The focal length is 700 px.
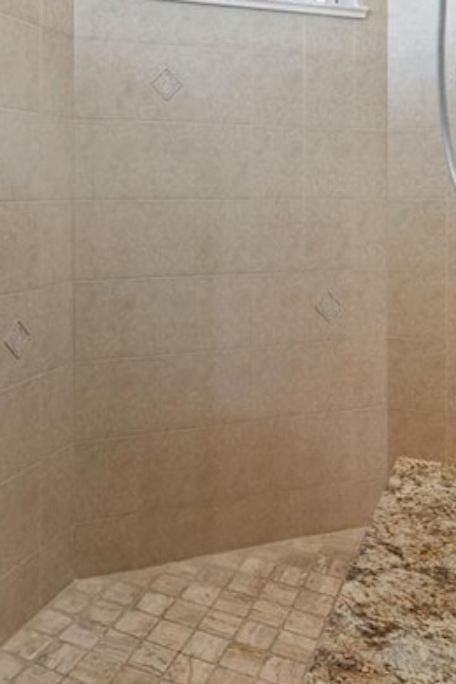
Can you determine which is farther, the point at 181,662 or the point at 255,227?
the point at 255,227

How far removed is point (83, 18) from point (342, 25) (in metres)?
1.07

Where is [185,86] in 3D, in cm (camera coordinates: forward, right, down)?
(246, -16, -95)

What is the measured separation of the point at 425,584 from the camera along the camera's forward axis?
144 cm

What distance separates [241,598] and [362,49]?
2.12m

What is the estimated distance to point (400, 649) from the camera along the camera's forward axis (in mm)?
1246

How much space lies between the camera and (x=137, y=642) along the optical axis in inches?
90.0

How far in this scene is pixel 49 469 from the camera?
7.93 ft

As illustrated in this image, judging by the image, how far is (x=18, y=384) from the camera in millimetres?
2208

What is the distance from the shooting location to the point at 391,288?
3.01 metres

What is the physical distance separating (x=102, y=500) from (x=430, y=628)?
1.53 metres

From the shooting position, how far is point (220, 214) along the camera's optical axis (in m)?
2.61

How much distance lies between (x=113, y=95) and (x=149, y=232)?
1.66ft

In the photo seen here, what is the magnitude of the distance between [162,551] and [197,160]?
4.80 ft

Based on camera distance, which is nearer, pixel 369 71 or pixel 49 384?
pixel 49 384

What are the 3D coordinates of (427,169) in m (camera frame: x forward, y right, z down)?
(2.87, 0.80, -0.72)

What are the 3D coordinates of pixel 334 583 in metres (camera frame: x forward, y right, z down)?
(2.68, 0.36, 0.83)

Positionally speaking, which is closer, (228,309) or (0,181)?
(0,181)

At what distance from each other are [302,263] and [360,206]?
0.36 metres

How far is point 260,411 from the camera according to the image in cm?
284

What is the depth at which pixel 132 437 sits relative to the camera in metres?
2.62
